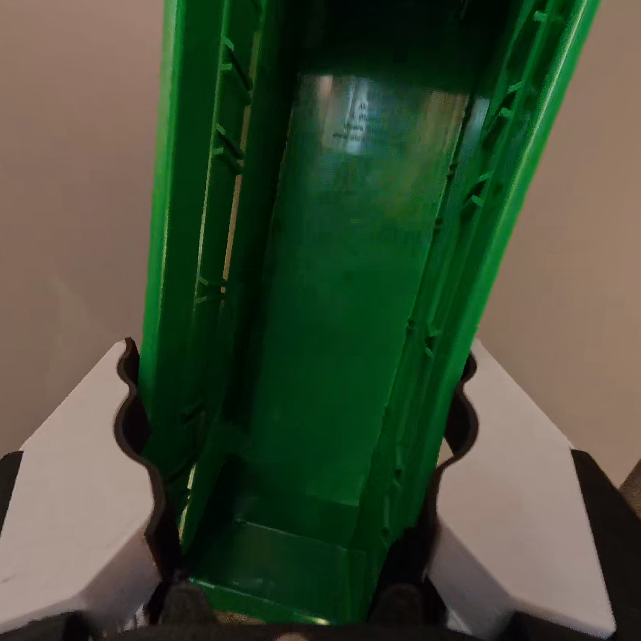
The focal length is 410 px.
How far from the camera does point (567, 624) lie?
0.177ft

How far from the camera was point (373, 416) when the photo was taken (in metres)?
0.19

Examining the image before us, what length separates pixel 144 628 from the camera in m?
0.05

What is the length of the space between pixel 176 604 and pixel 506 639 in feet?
0.16

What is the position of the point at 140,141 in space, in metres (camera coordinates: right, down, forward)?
(-0.121, -0.114, 0.285)

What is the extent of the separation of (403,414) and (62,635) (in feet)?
0.40

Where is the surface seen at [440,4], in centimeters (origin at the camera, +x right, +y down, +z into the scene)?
(4.4, -11.6, 17.7)

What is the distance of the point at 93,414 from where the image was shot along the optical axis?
0.09 metres

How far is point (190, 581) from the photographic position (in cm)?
16.4

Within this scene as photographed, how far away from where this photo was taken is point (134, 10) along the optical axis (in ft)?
0.91

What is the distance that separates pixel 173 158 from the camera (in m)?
0.11

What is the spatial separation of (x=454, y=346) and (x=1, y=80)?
1.102 feet

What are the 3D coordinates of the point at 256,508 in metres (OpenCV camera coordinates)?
(-0.034, 0.099, 0.201)

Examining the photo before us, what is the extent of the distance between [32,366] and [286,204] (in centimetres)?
25.2

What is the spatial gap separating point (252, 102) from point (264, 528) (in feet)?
0.61

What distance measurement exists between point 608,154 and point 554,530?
297 mm

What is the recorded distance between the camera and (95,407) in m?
0.09

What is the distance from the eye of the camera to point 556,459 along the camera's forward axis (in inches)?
3.28
